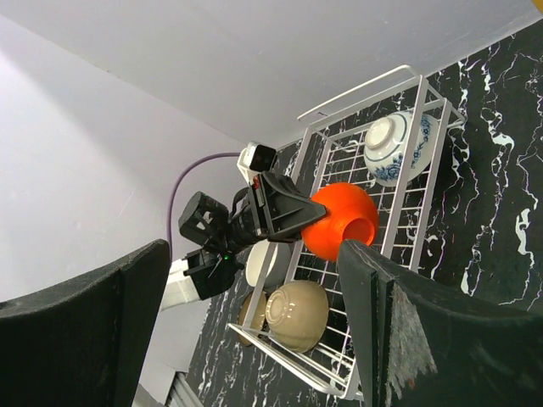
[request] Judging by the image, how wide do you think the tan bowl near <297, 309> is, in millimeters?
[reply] around 93 mm
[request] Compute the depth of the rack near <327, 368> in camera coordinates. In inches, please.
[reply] around 20.2 in
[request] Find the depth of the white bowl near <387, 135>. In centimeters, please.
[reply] around 44.8 cm
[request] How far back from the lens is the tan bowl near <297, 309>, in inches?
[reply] around 19.2 in
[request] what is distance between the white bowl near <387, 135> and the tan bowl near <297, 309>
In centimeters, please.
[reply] around 27.5 cm
